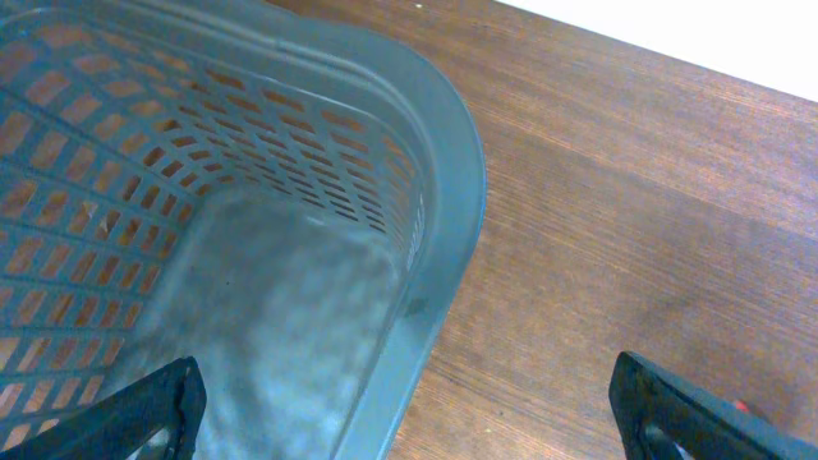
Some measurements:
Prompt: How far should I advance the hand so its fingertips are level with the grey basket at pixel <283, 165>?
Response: 9.6 inches

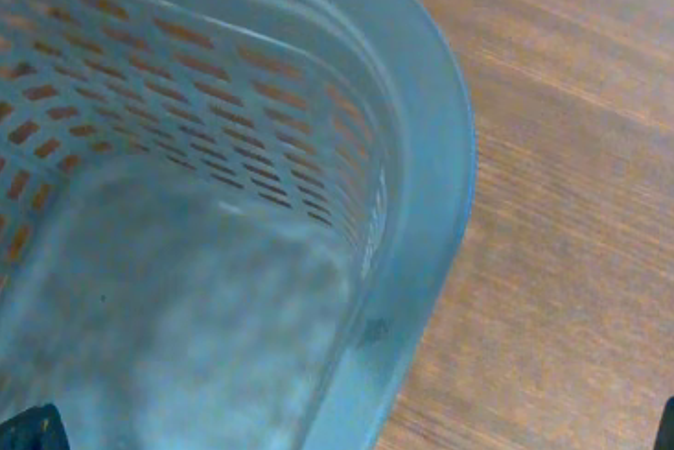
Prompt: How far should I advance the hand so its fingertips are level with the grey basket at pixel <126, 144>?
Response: 12.8 inches

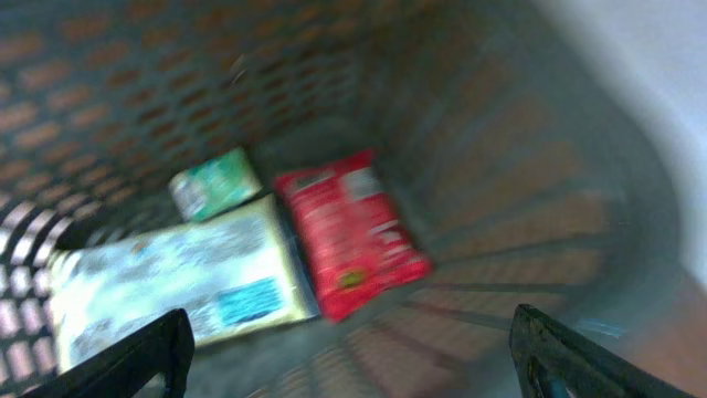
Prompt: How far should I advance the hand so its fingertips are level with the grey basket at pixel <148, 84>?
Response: 8.1 inches

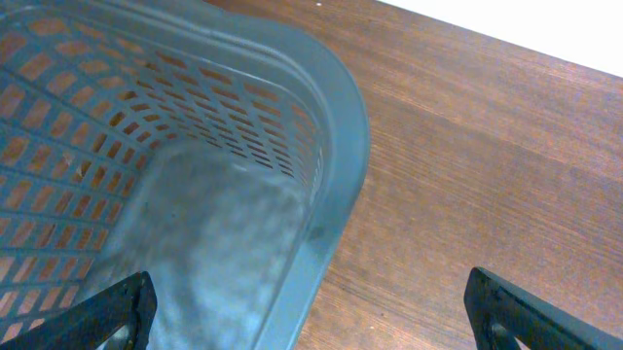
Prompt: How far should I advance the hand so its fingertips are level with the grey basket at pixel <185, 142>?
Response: 13.1 inches

